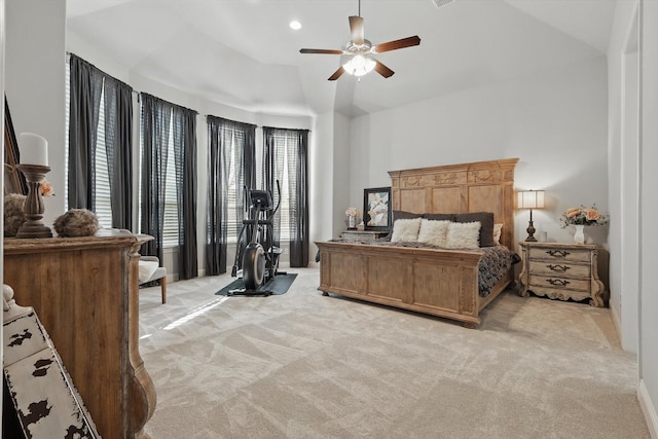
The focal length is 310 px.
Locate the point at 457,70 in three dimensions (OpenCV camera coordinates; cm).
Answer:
(208, -243, 507)

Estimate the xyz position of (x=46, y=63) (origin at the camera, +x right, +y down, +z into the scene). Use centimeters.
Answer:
(-201, -111, 221)

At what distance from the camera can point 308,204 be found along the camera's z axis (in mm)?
6809

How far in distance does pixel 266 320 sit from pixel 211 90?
4.35 m

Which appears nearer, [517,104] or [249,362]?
[249,362]

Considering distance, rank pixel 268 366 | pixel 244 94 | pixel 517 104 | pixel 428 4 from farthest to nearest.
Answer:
pixel 244 94 > pixel 517 104 > pixel 428 4 > pixel 268 366

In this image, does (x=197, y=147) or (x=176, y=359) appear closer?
(x=176, y=359)

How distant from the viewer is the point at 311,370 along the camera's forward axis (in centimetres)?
221

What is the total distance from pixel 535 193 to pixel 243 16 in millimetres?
4877

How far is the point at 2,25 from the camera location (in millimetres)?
706

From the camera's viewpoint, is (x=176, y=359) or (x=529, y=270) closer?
(x=176, y=359)

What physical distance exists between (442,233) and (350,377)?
2810 millimetres

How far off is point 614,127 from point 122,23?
19.7 feet

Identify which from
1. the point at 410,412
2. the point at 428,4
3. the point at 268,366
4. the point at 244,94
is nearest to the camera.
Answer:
the point at 410,412

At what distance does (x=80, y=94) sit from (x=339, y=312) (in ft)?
13.2

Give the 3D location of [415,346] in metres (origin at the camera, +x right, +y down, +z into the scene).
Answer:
(0.73, 1.07, 2.60)

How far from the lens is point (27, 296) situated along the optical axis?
1.08 meters

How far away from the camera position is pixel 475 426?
5.34ft

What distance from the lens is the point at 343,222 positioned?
676 centimetres

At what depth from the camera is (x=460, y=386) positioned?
200 cm

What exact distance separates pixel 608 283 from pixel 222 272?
19.6ft

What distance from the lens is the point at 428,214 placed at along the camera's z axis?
5125 mm

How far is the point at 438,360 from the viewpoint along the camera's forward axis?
92.9 inches
